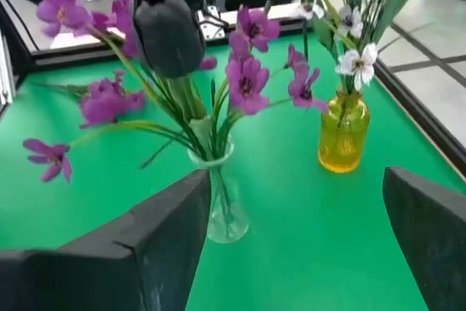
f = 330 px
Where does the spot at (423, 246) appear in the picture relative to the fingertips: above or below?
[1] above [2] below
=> [2]
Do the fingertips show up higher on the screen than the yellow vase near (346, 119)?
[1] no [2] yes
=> [1]
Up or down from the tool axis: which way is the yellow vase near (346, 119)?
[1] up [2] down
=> [2]
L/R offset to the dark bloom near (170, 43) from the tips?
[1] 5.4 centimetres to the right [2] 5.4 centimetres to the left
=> [2]
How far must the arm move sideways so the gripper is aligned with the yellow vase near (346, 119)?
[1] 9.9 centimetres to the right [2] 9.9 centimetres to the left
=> [1]
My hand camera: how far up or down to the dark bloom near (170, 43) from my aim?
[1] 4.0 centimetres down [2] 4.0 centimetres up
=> [2]
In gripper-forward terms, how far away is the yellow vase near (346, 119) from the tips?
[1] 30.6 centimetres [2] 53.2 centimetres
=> [1]
